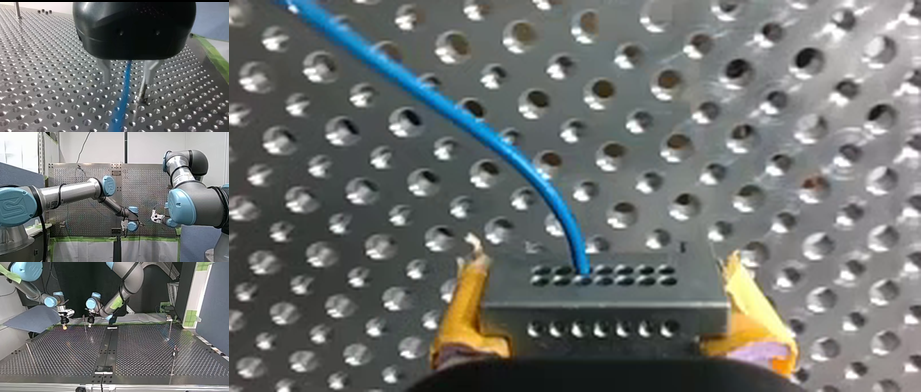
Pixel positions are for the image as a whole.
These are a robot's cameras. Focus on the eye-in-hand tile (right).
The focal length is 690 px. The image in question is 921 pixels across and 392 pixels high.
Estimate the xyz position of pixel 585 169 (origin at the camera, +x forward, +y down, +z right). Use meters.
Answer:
(0.213, -0.008, 0.004)

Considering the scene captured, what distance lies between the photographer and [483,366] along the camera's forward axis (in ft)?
0.293

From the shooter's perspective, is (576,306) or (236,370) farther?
(236,370)

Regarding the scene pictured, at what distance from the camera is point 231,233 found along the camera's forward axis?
22.9 centimetres

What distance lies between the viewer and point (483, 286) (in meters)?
0.135

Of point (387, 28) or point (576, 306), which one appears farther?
point (387, 28)

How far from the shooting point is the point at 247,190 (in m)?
0.223

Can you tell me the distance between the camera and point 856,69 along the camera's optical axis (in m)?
0.197

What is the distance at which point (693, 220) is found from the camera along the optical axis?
0.218 m

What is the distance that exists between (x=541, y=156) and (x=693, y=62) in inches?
2.13

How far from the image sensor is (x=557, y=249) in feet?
0.740

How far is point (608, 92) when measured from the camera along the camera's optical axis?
0.209 metres

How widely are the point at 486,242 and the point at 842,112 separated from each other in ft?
0.386

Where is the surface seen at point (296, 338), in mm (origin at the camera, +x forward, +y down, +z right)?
(245, 50, -97)

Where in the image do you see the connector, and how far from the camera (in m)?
(604,290), 0.125 m

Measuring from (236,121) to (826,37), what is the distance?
178mm

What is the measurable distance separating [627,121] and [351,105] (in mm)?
83

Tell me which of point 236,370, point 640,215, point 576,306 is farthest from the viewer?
point 236,370

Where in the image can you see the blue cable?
(392, 71)
